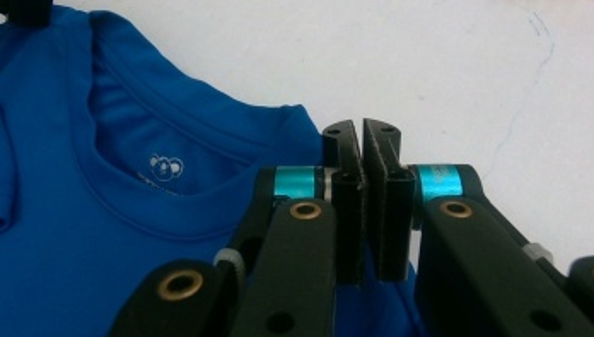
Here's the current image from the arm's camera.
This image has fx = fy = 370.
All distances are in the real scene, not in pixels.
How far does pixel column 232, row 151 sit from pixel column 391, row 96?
The distance of pixel column 391, row 96 from pixel column 232, row 151 is about 0.085 meters.

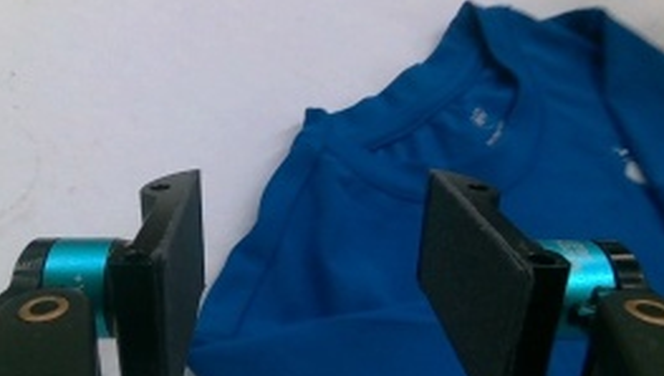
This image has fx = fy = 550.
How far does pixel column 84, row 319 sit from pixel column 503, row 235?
The distance of pixel column 503, row 235 from pixel column 84, row 319 is about 0.061 meters.

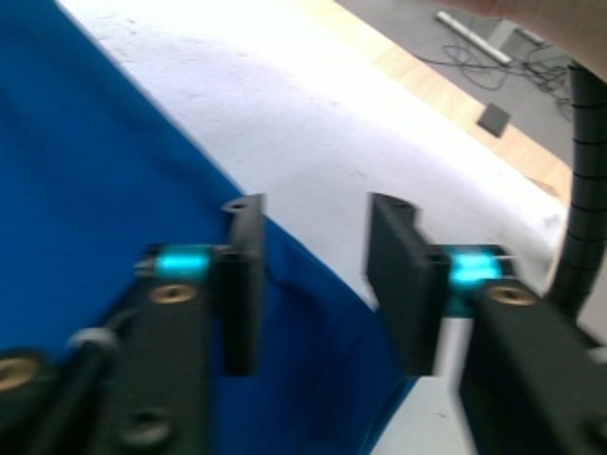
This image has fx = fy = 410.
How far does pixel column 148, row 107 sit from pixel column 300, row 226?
The distance of pixel column 300, row 226 from pixel column 148, row 107 is about 0.081 meters.

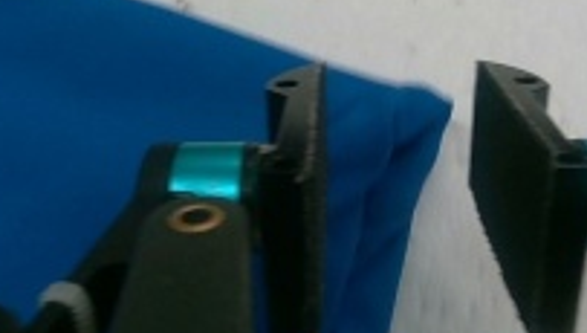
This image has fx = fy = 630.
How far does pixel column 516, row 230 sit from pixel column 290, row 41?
The distance of pixel column 290, row 41 from pixel column 516, row 230 is about 0.107 meters.

